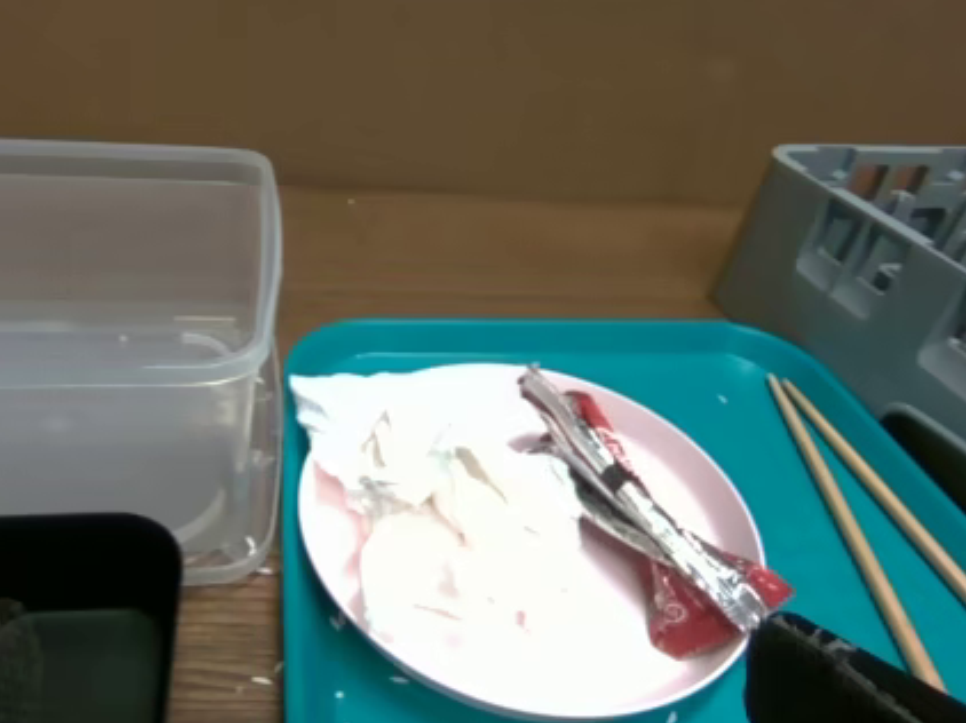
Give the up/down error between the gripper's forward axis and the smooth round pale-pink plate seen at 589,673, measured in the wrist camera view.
down by 136 mm
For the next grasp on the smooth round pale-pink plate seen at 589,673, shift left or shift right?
right
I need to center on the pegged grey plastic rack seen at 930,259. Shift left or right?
right
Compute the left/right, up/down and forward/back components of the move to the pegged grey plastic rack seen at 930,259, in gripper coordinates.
right by 260 mm, then down by 33 mm, then forward by 277 mm
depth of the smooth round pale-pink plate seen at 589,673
approx. 261 mm
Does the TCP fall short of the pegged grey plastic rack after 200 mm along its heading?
yes
